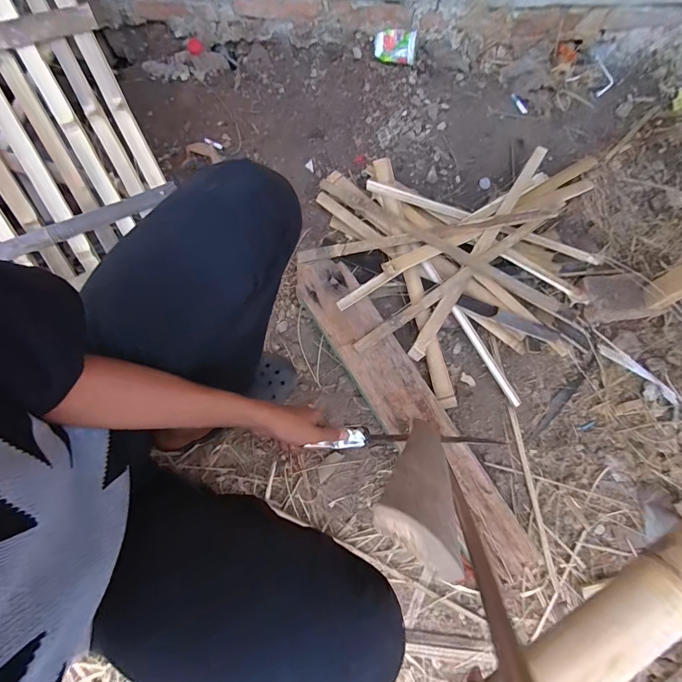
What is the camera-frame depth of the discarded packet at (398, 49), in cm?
86.4
